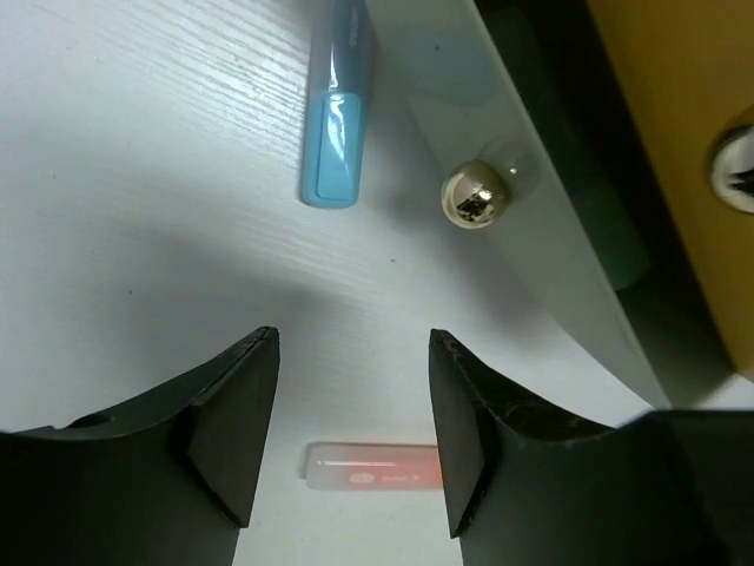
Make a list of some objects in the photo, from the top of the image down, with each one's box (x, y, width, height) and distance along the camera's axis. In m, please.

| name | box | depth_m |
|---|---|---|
| blue highlighter | [302, 0, 73, 209] | 0.177 |
| white drawer | [368, 0, 364, 407] | 0.132 |
| yellow drawer | [589, 0, 165, 377] | 0.097 |
| pink highlighter | [305, 443, 138, 48] | 0.235 |

